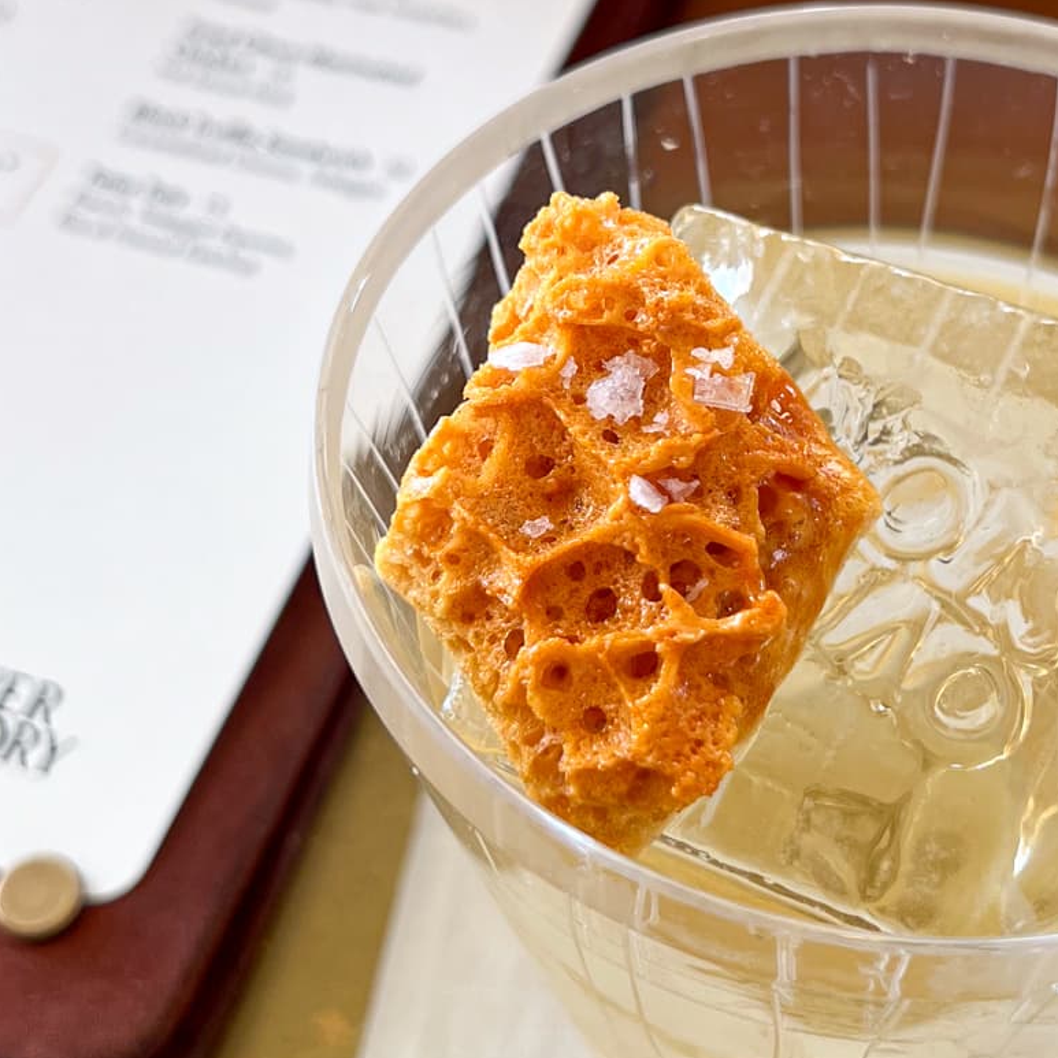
The breadth of the honeycomb candy garnish is about 33 mm.
The range from the camera to the large clear ice cube is 232 mm.
The distance from the large clear ice cube near (x=971, y=590) to the fluted glass rim near (x=1043, y=59) is 44 mm.
The distance between the lens and the honeycomb candy garnish is 195 mm.
